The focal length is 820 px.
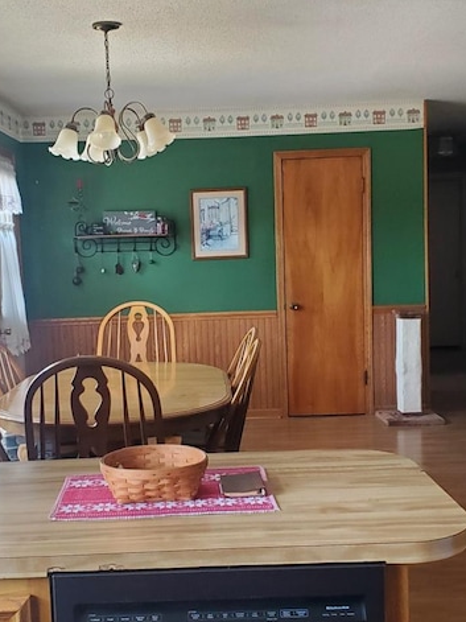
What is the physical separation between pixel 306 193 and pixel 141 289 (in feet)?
4.78

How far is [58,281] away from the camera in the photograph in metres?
6.33

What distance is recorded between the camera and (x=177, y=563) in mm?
1331

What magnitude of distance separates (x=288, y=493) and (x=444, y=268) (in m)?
7.89

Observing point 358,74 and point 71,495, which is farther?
point 358,74

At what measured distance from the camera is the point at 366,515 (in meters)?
1.48

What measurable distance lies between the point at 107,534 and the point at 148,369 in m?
2.64

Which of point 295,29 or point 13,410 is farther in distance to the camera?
point 295,29

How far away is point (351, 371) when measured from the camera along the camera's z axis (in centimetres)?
634

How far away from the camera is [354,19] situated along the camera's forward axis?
149 inches

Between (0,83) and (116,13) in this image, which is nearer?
(116,13)

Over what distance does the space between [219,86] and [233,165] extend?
1.02 m

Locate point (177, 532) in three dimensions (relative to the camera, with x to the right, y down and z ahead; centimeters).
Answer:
(-10, 39, 142)

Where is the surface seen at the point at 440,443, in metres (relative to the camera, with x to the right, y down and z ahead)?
(1.32, 0.84, 5.25)

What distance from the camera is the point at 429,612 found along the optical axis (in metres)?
2.88

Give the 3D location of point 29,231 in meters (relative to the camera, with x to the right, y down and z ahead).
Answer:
(-1.57, -0.61, 6.29)

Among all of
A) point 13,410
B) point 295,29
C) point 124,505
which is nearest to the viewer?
point 124,505

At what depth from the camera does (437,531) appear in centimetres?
140

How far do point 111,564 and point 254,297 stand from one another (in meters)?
5.06

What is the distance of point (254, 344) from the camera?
3.50 m

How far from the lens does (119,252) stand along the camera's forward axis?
6.29 meters

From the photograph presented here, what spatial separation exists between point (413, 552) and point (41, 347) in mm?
5286

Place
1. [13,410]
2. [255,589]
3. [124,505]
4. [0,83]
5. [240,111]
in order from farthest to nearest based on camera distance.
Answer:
1. [240,111]
2. [0,83]
3. [13,410]
4. [124,505]
5. [255,589]
